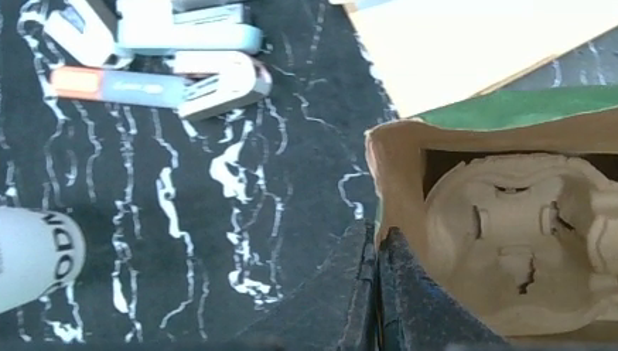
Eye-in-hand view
Prompt: For the point at column 30, row 85 and the point at column 465, row 33, how much farther from the camera is the first (cm)?
Response: The point at column 30, row 85 is 13.1 centimetres farther back.

Prompt: For the point at column 546, row 27 and the point at column 378, row 256, how much farther from the camera is the first (cm)?
Response: The point at column 546, row 27 is 24.8 centimetres farther back.

Prompt: For the point at column 48, row 259 and the point at column 566, row 53, how much farther from the camera is the first (cm)?
Response: The point at column 48, row 259 is 8.7 centimetres farther back.

Prompt: how far away is the point at column 94, row 146 from the camera in this shot
I need it in cm.
Response: The depth is 49.4 centimetres.

Prompt: Give the 3D distance separating the point at column 30, row 85 and the point at column 546, row 27. I need it in cm.
Response: That's roughly 39.8 centimetres.

Prompt: What's the 3D distance the point at column 465, row 33 to the point at column 48, row 259 (cm)?
Response: They're about 32.8 centimetres apart.

